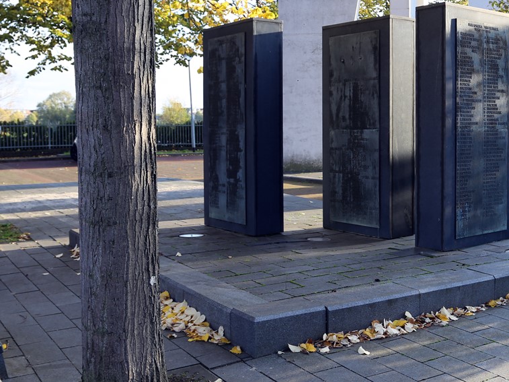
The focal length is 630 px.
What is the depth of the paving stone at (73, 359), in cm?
467.2
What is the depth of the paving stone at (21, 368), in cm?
446.9
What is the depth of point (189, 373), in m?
4.332
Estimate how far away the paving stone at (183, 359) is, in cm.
457.8
